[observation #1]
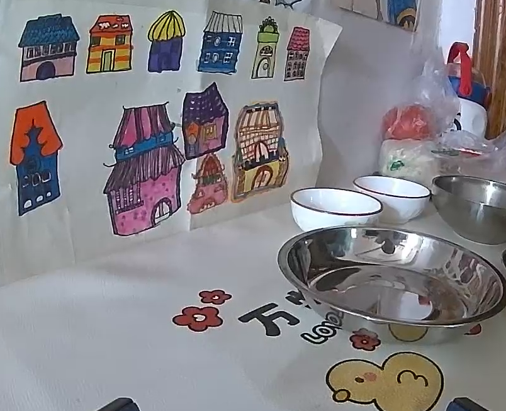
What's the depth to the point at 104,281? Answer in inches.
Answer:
14.9
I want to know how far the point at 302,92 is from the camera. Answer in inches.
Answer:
21.7
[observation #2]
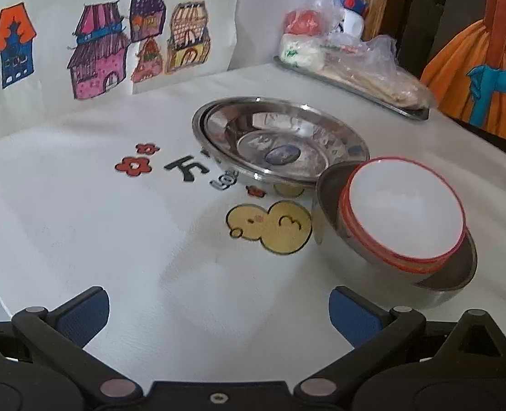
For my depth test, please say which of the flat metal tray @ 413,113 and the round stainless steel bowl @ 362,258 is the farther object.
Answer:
flat metal tray
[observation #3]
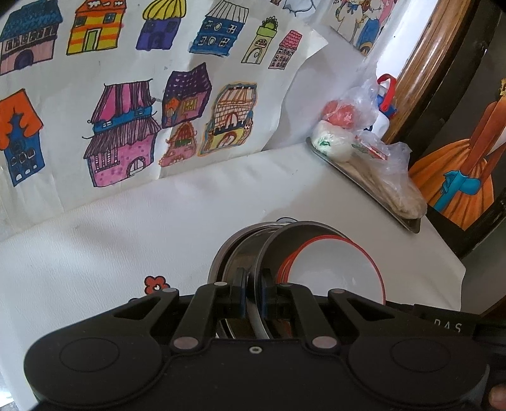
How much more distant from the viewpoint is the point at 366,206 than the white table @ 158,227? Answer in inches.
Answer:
7.1
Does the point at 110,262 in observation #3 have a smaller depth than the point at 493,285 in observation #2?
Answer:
yes
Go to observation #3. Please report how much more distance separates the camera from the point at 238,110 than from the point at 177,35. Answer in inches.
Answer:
5.3
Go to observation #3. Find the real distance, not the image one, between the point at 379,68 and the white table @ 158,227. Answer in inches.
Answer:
24.6
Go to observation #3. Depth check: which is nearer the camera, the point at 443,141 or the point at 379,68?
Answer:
point at 379,68
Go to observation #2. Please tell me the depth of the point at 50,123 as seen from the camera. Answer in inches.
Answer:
12.2
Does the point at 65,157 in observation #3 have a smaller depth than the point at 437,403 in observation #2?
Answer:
no
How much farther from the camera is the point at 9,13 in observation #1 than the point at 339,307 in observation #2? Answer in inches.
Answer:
6.6
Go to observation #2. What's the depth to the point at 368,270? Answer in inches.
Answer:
7.2
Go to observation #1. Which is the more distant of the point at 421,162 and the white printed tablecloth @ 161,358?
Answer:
point at 421,162
